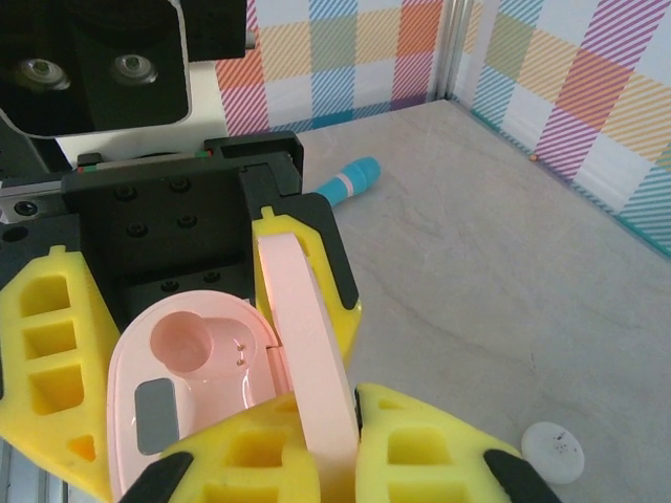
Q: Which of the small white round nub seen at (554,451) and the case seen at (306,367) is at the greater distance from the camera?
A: The more distant is the small white round nub.
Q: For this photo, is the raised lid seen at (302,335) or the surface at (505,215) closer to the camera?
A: The raised lid seen at (302,335) is closer to the camera.
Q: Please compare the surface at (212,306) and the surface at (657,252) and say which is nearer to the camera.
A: The surface at (212,306) is the nearer one.
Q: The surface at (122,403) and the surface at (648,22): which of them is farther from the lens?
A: The surface at (648,22) sits farther back.
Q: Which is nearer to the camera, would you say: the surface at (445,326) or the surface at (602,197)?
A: Looks like the surface at (445,326).
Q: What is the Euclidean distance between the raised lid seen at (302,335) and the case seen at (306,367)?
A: My estimate is 0.5 centimetres.
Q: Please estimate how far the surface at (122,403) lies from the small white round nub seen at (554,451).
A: Around 37.4 centimetres, point to point.
